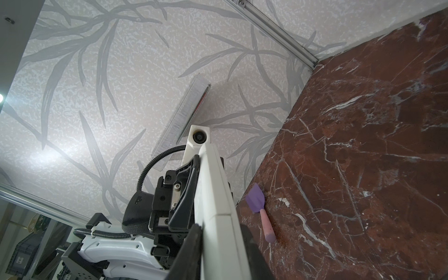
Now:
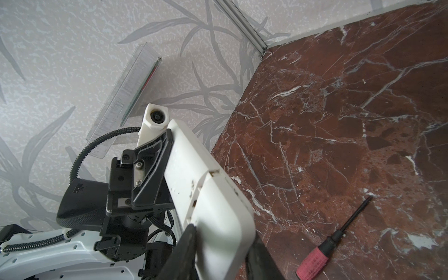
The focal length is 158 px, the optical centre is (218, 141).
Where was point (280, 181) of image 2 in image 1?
[338, 207]
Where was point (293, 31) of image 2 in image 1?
[349, 39]
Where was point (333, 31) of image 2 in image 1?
[404, 29]
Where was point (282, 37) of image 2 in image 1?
[336, 47]
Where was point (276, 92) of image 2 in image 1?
[330, 105]
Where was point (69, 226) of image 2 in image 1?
moved
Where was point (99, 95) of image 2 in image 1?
[163, 119]
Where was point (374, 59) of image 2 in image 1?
out of view
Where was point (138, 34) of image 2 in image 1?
[193, 68]
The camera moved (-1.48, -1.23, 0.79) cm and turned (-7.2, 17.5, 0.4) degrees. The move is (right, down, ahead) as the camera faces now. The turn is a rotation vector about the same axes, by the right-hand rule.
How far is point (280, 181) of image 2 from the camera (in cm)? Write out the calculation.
In image 1: (338, 207)
Lens distortion: small
Corrected for the turn = (338, 207) rotated by (7.2, -17.5, -0.4) degrees = (272, 176)
Parallax in x = 272 - 280 = -8 px, too small to triangulate
Depth by eye ≈ 36.5 cm
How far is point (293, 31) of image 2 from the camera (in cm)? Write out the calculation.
In image 1: (349, 39)
Lens distortion: small, but non-square pixels can throw off triangulation
Depth by eye ≈ 55.5 cm
